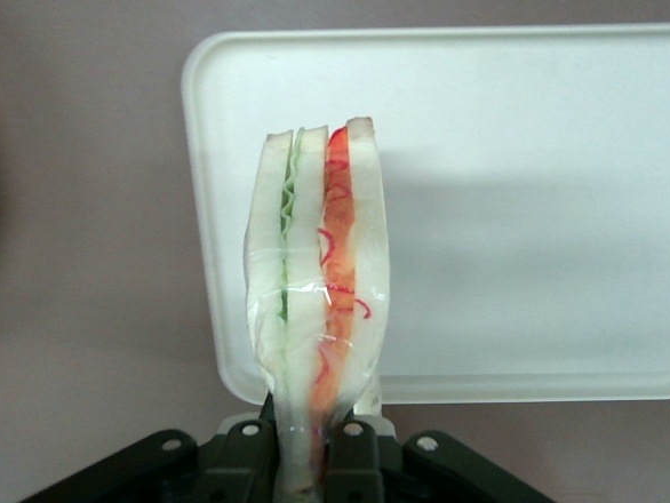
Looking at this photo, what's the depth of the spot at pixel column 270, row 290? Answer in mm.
147
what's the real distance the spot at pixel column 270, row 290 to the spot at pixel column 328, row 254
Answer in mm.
23
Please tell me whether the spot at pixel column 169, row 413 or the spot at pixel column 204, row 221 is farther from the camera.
spot at pixel column 169, row 413
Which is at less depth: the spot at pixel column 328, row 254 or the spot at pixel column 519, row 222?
spot at pixel column 328, row 254
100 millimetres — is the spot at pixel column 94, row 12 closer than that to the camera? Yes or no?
no
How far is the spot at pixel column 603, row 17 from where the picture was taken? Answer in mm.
262
